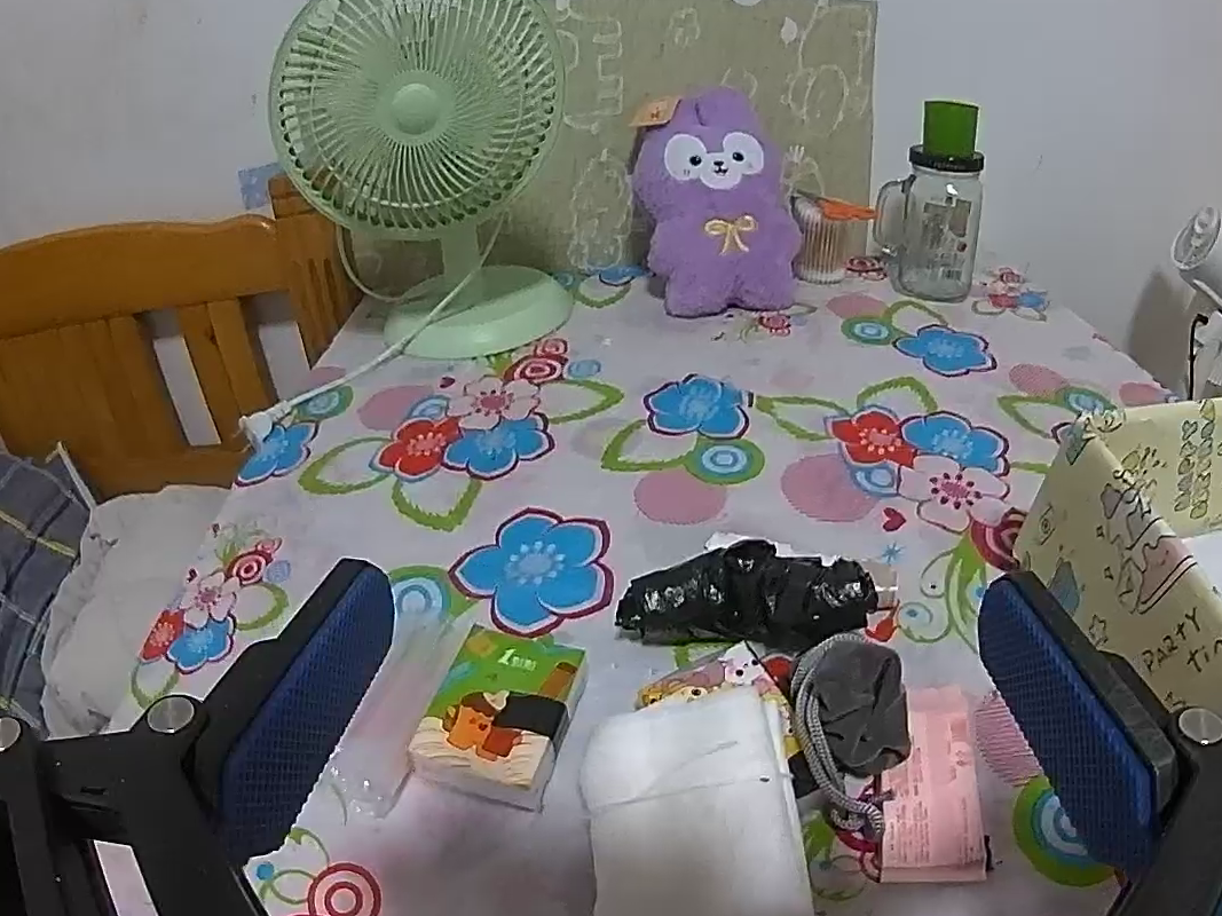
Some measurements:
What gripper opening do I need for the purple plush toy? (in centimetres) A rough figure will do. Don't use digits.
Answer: Twelve centimetres.
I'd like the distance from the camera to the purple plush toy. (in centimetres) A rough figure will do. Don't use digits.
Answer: Sixty-one centimetres.
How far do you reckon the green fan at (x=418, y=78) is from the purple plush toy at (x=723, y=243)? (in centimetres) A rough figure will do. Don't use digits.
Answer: Twenty-nine centimetres.
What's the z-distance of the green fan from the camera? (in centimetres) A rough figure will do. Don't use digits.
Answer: Forty-two centimetres.
